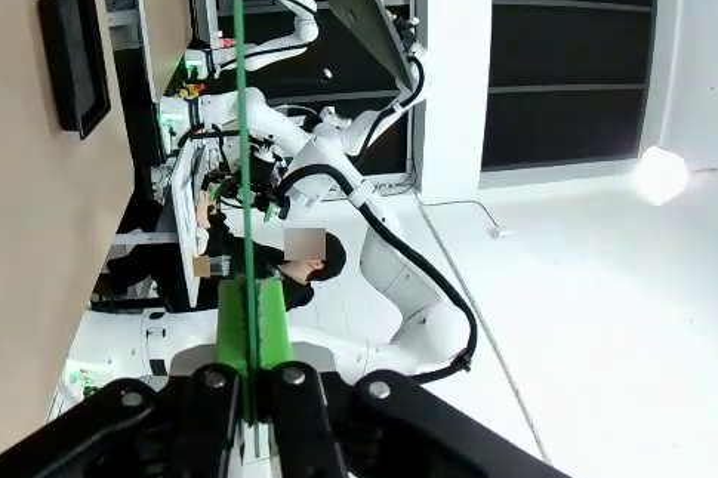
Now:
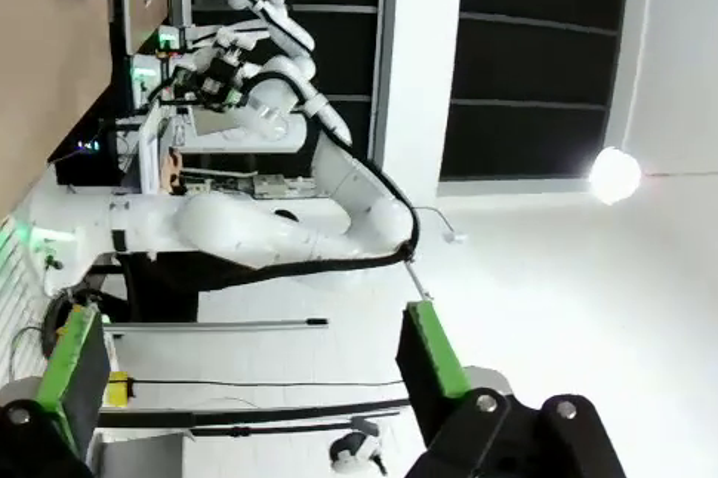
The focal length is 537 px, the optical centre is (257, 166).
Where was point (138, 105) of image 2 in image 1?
[169, 151]
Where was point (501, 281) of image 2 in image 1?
[548, 278]
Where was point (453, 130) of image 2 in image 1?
[492, 120]
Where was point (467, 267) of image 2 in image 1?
[513, 263]
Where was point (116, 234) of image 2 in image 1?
[154, 363]
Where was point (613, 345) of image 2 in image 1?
[662, 340]
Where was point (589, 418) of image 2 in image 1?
on the gripper
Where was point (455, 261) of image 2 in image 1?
[501, 257]
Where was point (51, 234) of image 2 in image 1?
[86, 365]
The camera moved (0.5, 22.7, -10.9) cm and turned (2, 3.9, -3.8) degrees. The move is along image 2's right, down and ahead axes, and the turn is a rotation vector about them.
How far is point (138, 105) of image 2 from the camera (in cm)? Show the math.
Same point in image 1: (169, 151)
Lens distortion: small
Corrected for the turn = (169, 151) rotated by (-2, -3.9, 3.8) degrees = (132, 163)
Shift in y = 163 − 105 = 58 px
Pixels from centre = 163 − 166 = -3 px
Depth = (focal length × move down − pixels from centre × move ahead) ÷ shift = (537 × 22.7 − (-3) × (-10.9)) ÷ 58 = (12189.9 − 32.7) ÷ 58 = 12157.2 ÷ 58 = 209.6 cm
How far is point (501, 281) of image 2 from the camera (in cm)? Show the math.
Same point in image 1: (548, 278)
Lens distortion: too large to triangulate
Depth by eye ≈ 407.6 cm
